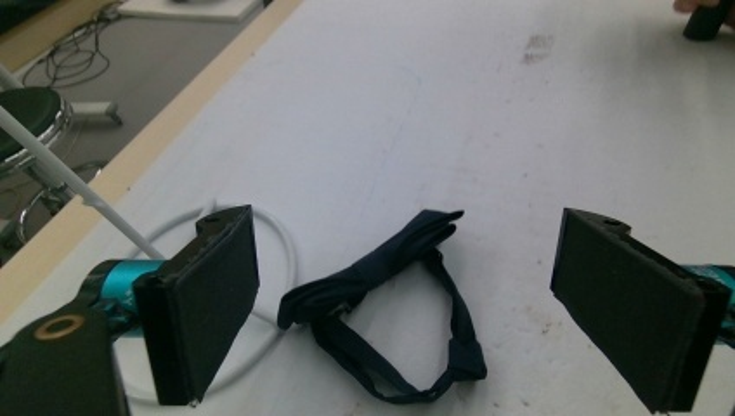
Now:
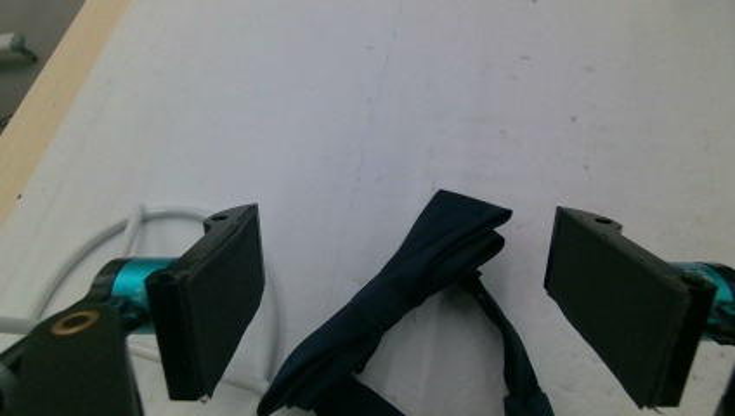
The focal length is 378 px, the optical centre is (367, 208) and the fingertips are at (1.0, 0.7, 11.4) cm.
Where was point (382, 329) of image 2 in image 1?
[370, 285]
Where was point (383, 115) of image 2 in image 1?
[393, 161]
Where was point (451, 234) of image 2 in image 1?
[423, 225]
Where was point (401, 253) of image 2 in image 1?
[389, 242]
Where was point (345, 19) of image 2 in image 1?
[376, 100]
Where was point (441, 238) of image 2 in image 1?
[413, 227]
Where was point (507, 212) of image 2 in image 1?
[460, 212]
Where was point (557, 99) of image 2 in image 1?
[515, 162]
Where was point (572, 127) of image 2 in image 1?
[524, 180]
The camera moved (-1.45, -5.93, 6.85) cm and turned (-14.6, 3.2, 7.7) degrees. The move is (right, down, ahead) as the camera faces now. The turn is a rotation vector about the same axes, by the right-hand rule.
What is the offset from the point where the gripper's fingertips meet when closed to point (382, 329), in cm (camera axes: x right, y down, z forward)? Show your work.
In image 1: (370, 285)
Lens distortion: small
With the camera's turn undone = (370, 285) rotated by (14.6, -3.2, -7.7) degrees = (353, 188)
Parallax in y = 188 − 329 = -141 px
Pixels from centre = 188 − 208 = -20 px
Depth = (focal length × move down − pixels from centre × move ahead) / parallax = (378 × (-5.93) − (-20) × 6.85) / (-141) = (-2241.54 − (-137)) / (-141) = -2104.54 / (-141) = 14.9 cm
Right of the camera = (x − centre x) × depth / focal length = (382 − 367) × 14.9 / 378 = 0.6 cm
Down from the camera = (y − centre y) × depth / focal length = (329 − 208) × 14.9 / 378 = 4.8 cm
From the fingertips = (right, down, depth) − fingertips = (0.6, 4.8, 14.9) − (1.0, 0.7, 11.4) = (-0.4, 4.1, 3.5) cm
If I closed now, would that point be between the fingertips? no
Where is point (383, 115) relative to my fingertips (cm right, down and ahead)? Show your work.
In image 1: (393, 161)
Lens distortion: small
With the camera's turn undone = (393, 161) rotated by (14.6, -3.2, -7.7) degrees = (359, 56)
Parallax in y = 56 − 115 = -59 px
Pixels from centre = 56 − 208 = -152 px
Depth = (focal length × move down − pixels from centre × move ahead) / parallax = (378 × (-5.93) − (-152) × 6.85) / (-59) = (-2241.54 − (-1041.2)) / (-59) = -1200.34 / (-59) = 20.3 cm
Right of the camera = (x − centre x) × depth / focal length = (383 − 367) × 20.3 / 378 = 0.9 cm
Down from the camera = (y − centre y) × depth / focal length = (115 − 208) × 20.3 / 378 = -5.0 cm
From the fingertips = (right, down, depth) − fingertips = (0.9, -5.0, 20.3) − (1.0, 0.7, 11.4) = (-0.1, -5.7, 8.9) cm
If I closed now, would that point be between the fingertips? no
